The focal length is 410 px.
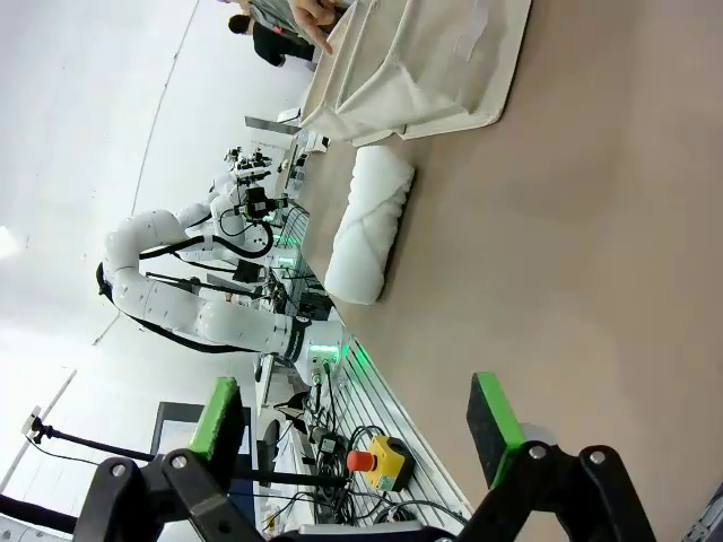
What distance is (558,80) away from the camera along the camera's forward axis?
305 millimetres

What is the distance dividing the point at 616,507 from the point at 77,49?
626.5cm

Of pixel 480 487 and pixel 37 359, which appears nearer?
pixel 480 487

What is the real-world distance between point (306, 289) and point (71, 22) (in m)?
5.420

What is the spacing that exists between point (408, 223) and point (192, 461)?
48.1cm

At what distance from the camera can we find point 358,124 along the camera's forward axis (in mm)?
663

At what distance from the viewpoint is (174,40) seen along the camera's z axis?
4494 mm

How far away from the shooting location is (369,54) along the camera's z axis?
577 mm

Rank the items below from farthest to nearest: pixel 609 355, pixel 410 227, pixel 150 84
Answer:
pixel 150 84
pixel 410 227
pixel 609 355

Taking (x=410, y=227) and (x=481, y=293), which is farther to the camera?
(x=410, y=227)

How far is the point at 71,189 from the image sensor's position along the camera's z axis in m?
4.015

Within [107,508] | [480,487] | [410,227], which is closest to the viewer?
[107,508]

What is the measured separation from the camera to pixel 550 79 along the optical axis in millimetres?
315

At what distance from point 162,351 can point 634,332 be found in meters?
4.810

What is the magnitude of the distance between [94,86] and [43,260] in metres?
2.291

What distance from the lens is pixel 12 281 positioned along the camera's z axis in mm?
3668

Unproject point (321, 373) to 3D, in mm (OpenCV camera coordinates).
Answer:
(-110, 250, 1066)

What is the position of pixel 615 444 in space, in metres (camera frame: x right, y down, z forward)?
(0.149, 0.098, 0.197)

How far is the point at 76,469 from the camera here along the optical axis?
2.288m

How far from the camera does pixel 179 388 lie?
3.904 metres

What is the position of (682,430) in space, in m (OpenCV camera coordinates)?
(0.168, 0.080, 0.158)

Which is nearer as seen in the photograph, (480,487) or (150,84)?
(480,487)

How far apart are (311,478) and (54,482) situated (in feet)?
8.896
